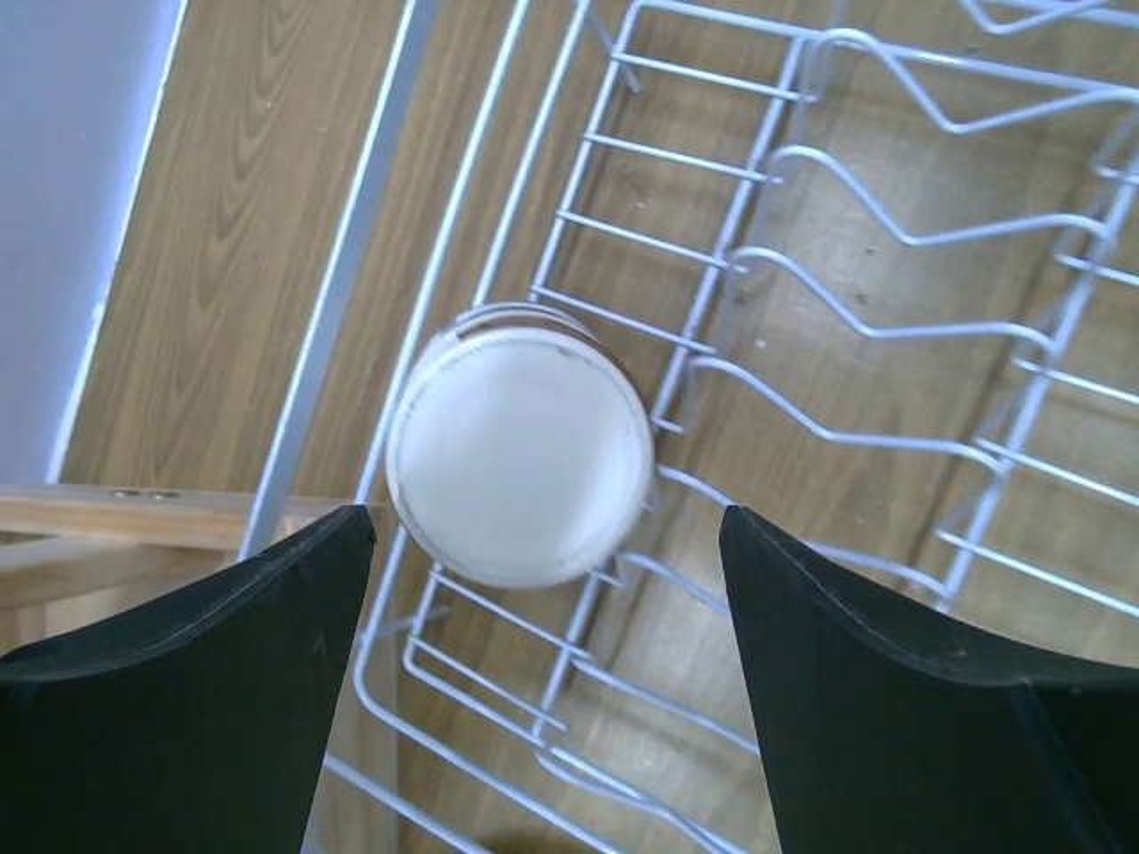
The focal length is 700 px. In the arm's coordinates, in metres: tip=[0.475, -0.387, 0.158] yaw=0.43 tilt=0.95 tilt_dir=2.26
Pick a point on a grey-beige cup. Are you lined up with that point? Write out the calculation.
Grey-beige cup: pixel (520, 445)
Spot straight below the gripper: (567, 517)
Error right in the picture ~ -0.009 m
Error up in the picture ~ 0.017 m
Picture right, in the arm's axes = (cos(yaw), sin(yaw)) = (cos(0.43), sin(0.43)) = (0.909, 0.417)
Picture up, in the arm's axes = (-sin(yaw), cos(yaw)) = (-0.417, 0.909)
Move = error right * picture right + error up * picture up = -0.009 * (0.909, 0.417) + 0.017 * (-0.417, 0.909) = (-0.015, 0.012) m
Target = tip + move = (0.475, -0.387) + (-0.015, 0.012) = (0.460, -0.375) m
Distance to move = sqrt((-0.015)**2 + 0.012**2) = 0.019 m
Lined up (within 0.02 m)? 0.019 < 0.02, so yes
